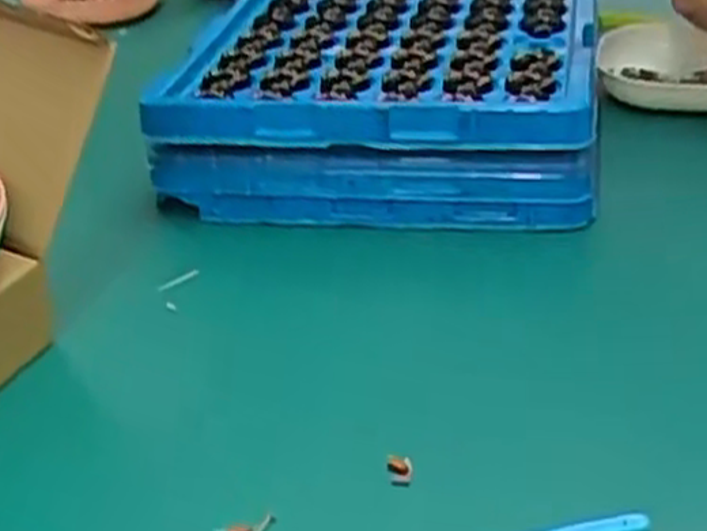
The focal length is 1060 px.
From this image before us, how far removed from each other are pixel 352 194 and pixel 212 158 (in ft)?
0.30

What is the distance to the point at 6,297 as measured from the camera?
54.4 centimetres

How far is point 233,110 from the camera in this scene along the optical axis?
653 millimetres

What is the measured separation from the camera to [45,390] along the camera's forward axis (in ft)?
1.87

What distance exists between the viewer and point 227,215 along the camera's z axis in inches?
26.11

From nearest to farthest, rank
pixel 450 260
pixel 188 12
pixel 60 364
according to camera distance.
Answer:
pixel 60 364, pixel 450 260, pixel 188 12

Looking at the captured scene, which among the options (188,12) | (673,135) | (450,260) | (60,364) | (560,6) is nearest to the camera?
(60,364)

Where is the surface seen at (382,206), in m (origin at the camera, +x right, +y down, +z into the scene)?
(0.018, -0.035, 0.636)

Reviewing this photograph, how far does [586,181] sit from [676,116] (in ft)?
0.53

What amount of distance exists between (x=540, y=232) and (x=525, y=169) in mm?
39

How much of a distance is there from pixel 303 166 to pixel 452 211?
9.5cm

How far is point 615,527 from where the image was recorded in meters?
0.40

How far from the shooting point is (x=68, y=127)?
551 mm

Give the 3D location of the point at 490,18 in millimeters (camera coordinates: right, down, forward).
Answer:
(99, -178, 762)

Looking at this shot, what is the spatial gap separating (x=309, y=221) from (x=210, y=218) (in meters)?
0.06

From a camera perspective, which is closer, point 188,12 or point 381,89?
point 381,89

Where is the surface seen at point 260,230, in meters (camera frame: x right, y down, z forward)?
(-0.057, -0.021, 0.656)

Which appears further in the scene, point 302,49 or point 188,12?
point 188,12

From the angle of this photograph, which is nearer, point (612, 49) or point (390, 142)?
point (390, 142)

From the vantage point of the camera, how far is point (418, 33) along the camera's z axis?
29.82 inches

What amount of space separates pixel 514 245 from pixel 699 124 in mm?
193

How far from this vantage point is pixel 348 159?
63.4 centimetres

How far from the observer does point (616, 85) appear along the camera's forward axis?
761 mm
